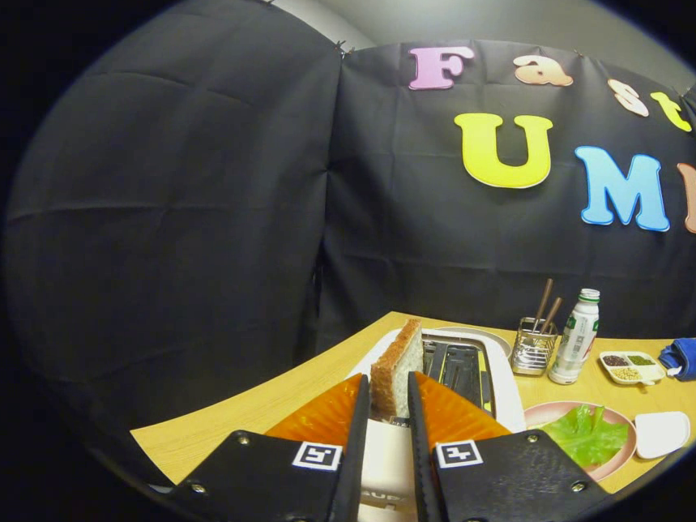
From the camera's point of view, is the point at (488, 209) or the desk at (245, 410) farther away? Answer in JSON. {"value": "point at (488, 209)"}
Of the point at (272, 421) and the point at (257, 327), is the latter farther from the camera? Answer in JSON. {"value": true}
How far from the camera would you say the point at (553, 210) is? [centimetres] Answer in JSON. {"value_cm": 60.0}
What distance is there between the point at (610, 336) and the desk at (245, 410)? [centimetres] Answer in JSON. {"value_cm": 100.4}
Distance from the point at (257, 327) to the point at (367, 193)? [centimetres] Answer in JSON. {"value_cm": 62.3}
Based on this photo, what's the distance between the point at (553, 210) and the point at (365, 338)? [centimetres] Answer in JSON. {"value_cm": 68.7}
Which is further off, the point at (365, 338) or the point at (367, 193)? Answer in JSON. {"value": "point at (367, 193)"}
